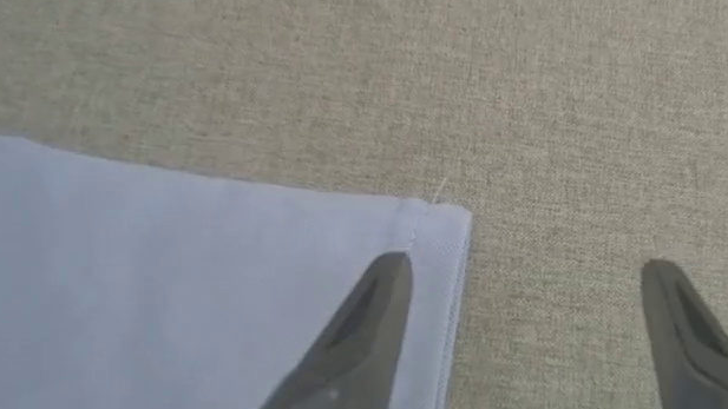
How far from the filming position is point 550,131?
0.168 meters

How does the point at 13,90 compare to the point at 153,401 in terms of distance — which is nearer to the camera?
the point at 153,401

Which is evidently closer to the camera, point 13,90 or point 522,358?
point 522,358

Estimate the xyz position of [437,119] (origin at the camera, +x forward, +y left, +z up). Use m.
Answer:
(0.175, -0.022, 0.026)

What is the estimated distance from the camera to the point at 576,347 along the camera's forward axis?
14.5cm

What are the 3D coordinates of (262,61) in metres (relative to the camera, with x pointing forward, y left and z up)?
(0.190, 0.029, 0.043)

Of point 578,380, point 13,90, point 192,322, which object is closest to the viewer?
point 578,380

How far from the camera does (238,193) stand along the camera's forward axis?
17.3 centimetres

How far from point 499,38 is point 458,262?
0.076 m

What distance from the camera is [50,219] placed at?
0.586 feet

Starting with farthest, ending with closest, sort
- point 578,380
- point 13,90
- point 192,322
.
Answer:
point 13,90 → point 192,322 → point 578,380

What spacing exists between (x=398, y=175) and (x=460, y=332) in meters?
0.049

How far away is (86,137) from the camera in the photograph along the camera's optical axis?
0.614 ft

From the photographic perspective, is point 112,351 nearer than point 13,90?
Yes

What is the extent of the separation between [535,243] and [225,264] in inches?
3.28

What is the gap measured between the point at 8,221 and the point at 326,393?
13.8 centimetres

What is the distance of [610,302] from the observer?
148 millimetres

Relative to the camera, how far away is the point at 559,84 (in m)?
0.174

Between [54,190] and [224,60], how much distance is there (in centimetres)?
5.9

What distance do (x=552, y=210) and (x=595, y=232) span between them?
1.4 centimetres

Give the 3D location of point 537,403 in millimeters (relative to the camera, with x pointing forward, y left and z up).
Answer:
(142, -44, -51)

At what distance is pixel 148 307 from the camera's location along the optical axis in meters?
0.166

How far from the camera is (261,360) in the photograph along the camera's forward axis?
15.7 cm
